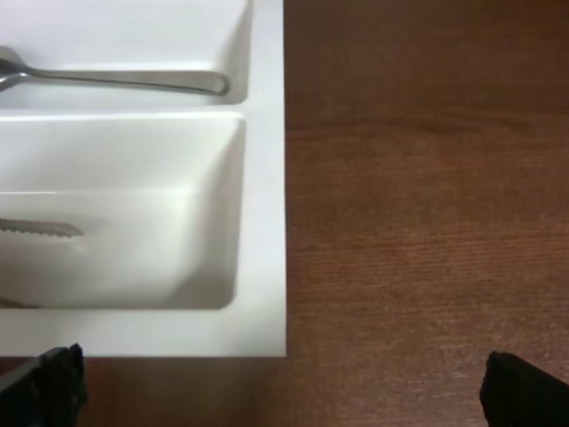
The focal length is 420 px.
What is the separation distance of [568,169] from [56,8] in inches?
12.60

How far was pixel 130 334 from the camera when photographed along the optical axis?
14.3cm

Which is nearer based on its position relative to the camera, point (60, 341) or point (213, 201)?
point (60, 341)

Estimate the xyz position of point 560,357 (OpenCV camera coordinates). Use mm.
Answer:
(124, 65, 188)

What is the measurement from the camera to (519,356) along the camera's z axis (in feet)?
0.618

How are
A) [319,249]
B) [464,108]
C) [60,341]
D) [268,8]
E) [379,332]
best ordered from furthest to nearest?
[464,108] → [268,8] → [319,249] → [379,332] → [60,341]

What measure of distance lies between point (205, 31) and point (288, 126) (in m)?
0.082

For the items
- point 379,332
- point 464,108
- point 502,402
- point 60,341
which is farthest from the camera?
point 464,108

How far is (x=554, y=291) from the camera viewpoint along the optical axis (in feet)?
0.669

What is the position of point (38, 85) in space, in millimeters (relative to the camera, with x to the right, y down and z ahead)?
(-163, -85, 275)

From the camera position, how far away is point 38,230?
22.2cm

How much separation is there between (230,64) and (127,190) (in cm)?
11.0

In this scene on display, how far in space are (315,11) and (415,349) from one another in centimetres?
25.6

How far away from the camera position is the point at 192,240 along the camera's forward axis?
8.67 inches

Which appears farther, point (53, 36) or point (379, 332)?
point (53, 36)

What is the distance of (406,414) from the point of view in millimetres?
175

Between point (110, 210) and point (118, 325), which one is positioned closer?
point (118, 325)

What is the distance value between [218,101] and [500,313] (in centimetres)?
20.1

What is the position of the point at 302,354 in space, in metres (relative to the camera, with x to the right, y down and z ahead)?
(0.008, 0.063, 0.187)

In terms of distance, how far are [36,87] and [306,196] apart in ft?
0.640

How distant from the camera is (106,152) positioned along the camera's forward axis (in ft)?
0.710

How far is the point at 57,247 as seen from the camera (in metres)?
0.218

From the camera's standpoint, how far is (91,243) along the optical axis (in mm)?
219
